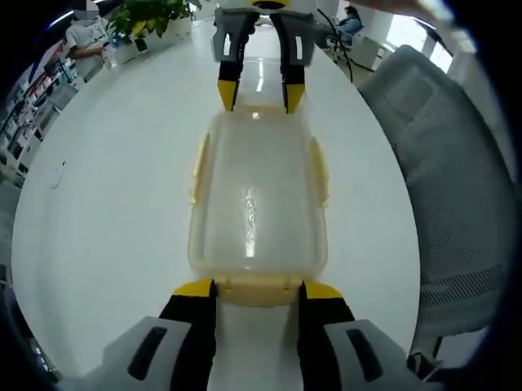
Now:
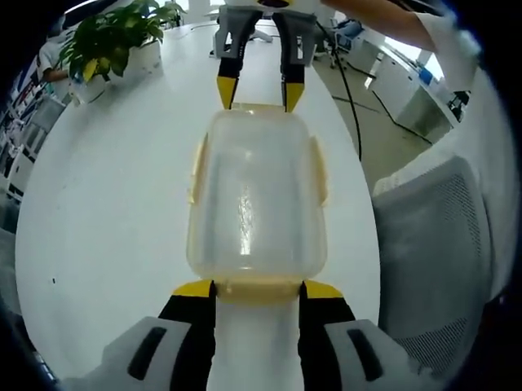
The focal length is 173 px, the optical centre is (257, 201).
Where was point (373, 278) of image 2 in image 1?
[372, 122]
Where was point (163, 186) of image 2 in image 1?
[203, 70]
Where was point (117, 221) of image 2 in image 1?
[159, 89]
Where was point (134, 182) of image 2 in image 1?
[178, 73]
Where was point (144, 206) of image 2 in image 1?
[187, 78]
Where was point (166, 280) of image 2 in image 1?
[197, 101]
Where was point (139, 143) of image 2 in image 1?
[181, 62]
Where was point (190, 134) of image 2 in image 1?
hidden
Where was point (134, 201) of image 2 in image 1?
[177, 78]
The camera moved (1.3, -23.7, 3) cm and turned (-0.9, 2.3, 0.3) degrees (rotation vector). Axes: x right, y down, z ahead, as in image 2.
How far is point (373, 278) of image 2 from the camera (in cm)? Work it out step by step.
In image 1: (372, 122)
Lens distortion: too large to triangulate
Estimated depth ≈ 18.2 cm
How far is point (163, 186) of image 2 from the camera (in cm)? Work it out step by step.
In image 1: (203, 70)
Lens distortion: too large to triangulate
Estimated depth ≈ 21.1 cm
